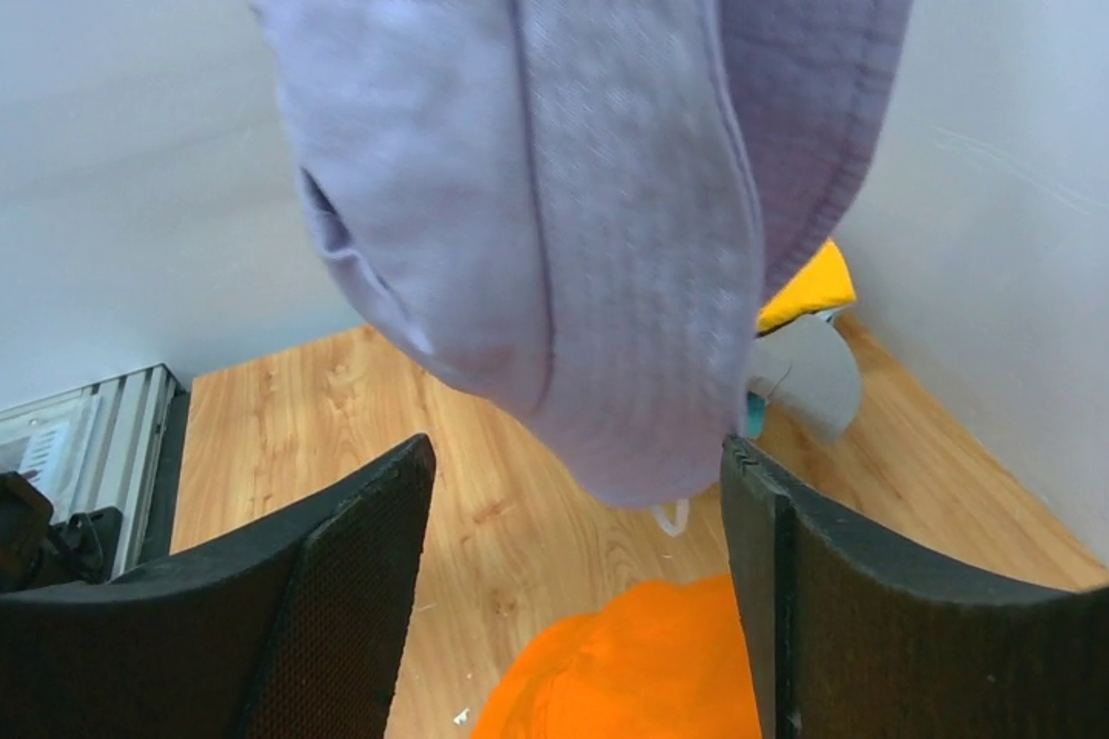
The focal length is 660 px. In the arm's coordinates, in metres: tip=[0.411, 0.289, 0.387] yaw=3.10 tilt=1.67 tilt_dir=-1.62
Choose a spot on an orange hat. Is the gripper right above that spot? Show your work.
Orange hat: at (632, 670)
Spot straight below the gripper: (616, 678)
Error right in the picture ≈ 0.006 m
Error up in the picture ≈ 0.003 m
Picture right, in the arm's axes = (cos(yaw), sin(yaw)) = (cos(3.10), sin(3.10)) = (-0.999, 0.042)
Picture up, in the arm's axes = (-sin(yaw), cos(yaw)) = (-0.042, -0.999)
Move = error right × picture right + error up × picture up = 0.006 × (-0.999, 0.042) + 0.003 × (-0.042, -0.999) = (-0.006, -0.003) m
New position = tip + move = (0.411, 0.289) + (-0.006, -0.003) = (0.405, 0.286) m
Length of the move = √((-0.006)² + (-0.003)²) = 0.007 m
Lined up (within 0.02 m)? 0.007 < 0.02, so yes
